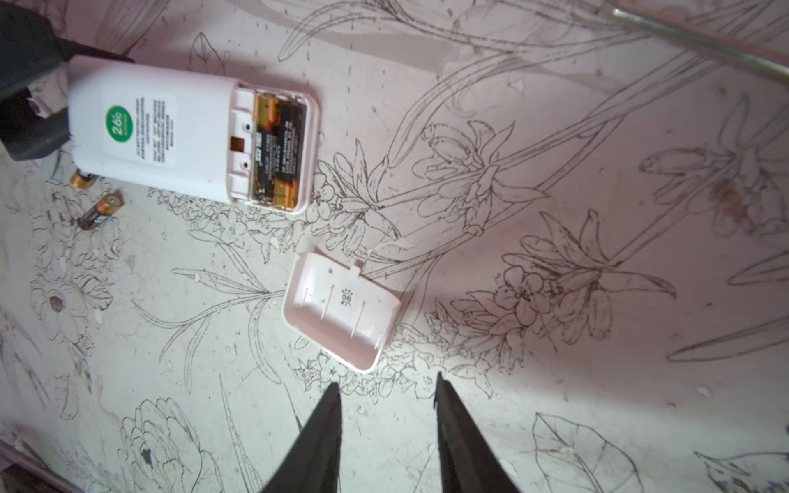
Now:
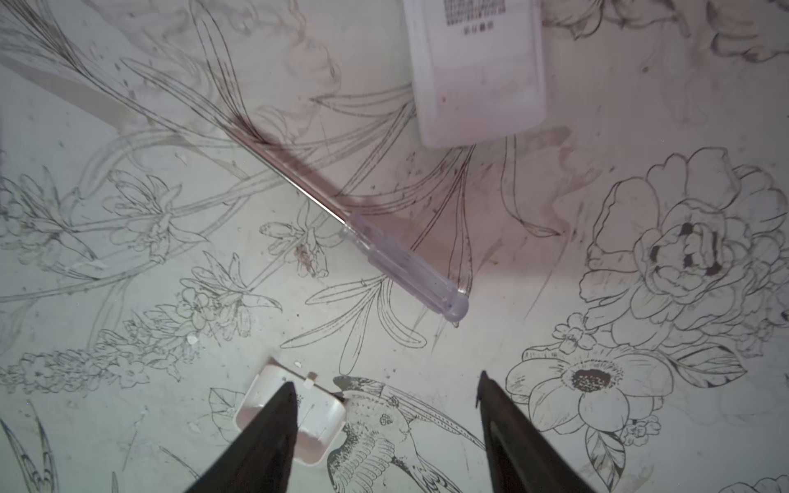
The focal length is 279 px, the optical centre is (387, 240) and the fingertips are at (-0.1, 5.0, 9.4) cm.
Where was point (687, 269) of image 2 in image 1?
out of view
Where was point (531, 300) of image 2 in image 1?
out of view
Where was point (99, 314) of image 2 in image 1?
[398, 304]
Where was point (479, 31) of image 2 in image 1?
out of view
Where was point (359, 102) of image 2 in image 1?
out of view
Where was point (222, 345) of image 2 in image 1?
[559, 350]
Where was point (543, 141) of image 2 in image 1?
out of view
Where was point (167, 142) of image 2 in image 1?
[498, 70]
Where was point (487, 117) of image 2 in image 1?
out of view
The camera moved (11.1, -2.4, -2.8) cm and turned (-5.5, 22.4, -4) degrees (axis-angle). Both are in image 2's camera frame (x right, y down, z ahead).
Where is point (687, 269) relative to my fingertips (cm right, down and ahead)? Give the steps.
Match in image 1: out of view, so can't triangulate
Depth by eye ≈ 15.2 cm
Right of the camera = (x - centre x) × depth / focal length = (687 - 387) × 15.2 / 279 = 16.3 cm
Down from the camera = (y - centre y) × depth / focal length = (269 - 240) × 15.2 / 279 = 1.6 cm
Offset = (right, down, depth) - fingertips = (16.3, 1.6, 15.2) - (-0.1, 5.0, 9.4) = (16.4, -3.4, 5.8) cm
Would closing now pinch that exact spot? no
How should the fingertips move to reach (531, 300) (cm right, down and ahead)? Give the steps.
Match in image 1: out of view, so can't triangulate
Depth by eye ≈ 15.4 cm
Right of the camera = (x - centre x) × depth / focal length = (531 - 387) × 15.4 / 279 = 7.9 cm
Down from the camera = (y - centre y) × depth / focal length = (300 - 240) × 15.4 / 279 = 3.3 cm
Offset = (right, down, depth) - fingertips = (7.9, 3.3, 15.4) - (-0.1, 5.0, 9.4) = (8.0, -1.7, 6.0) cm
Would closing now pinch that exact spot? no
